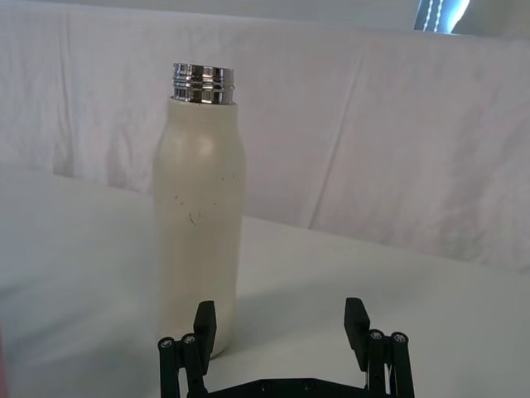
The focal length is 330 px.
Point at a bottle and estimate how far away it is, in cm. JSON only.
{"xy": [199, 157], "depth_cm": 20.5}
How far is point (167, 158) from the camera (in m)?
0.208
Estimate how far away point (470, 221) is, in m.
0.515
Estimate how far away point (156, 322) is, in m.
0.305
